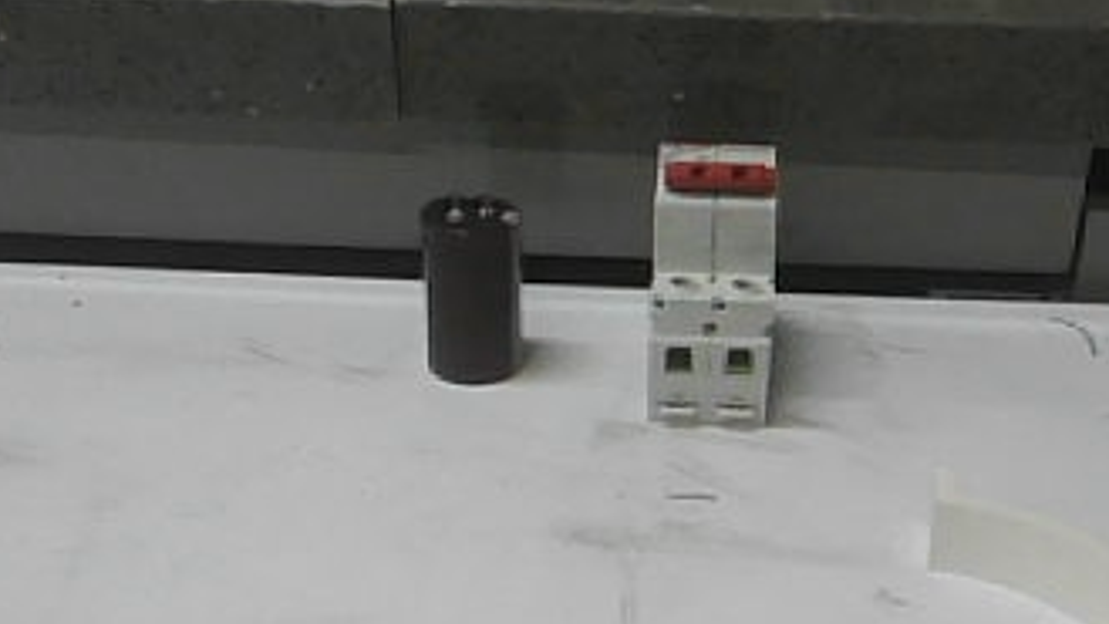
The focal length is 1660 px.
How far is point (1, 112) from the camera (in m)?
0.553
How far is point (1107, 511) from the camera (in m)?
0.461
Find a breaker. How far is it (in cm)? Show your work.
Position in the image: (712, 207)
Edges: (709, 420), (716, 147)
Size in pixels = √((716 - 709)² + (420 - 147)²) = 273 px
Actual size ≈ 7.9 cm
Depth = focal length × actual size / size in pixels = 1660 × 7.9 / 273 = 48.0 cm
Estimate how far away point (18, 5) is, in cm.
52.5
